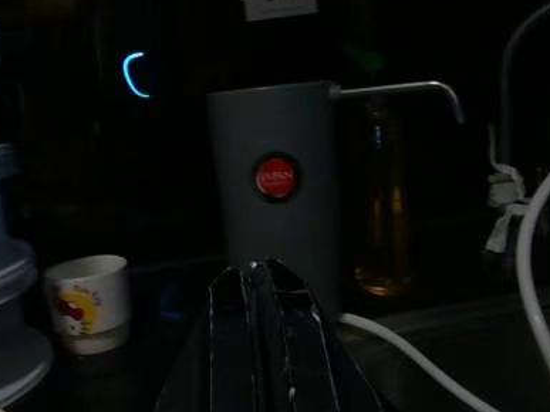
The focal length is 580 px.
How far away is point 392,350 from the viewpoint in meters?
0.60

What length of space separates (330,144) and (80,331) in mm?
299

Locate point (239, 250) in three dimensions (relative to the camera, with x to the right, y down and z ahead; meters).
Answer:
(-0.036, 0.043, 0.565)

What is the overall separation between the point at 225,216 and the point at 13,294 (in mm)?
211

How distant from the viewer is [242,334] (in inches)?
3.20

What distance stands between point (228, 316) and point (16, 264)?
1.442 feet

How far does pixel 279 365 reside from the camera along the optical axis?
76 millimetres

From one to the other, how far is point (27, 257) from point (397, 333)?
37.9 cm

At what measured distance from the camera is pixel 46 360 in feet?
1.68

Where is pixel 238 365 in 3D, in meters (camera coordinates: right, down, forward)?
(-0.005, 0.021, 0.076)

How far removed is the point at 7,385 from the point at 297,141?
1.077 ft

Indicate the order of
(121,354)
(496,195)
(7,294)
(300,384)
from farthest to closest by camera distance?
(496,195), (121,354), (7,294), (300,384)

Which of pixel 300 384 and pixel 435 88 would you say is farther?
pixel 435 88

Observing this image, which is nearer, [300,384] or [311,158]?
[300,384]

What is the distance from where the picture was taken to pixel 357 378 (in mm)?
75

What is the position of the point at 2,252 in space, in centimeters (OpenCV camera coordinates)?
(-25.2, 4.3, 51.1)

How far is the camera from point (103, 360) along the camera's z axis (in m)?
0.55

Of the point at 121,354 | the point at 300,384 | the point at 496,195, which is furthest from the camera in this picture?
the point at 496,195

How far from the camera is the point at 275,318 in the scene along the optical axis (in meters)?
0.08

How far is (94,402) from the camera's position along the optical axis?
466 mm

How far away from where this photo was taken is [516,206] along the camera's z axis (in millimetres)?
680

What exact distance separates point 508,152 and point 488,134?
3.5 centimetres

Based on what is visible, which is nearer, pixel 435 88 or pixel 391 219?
pixel 435 88
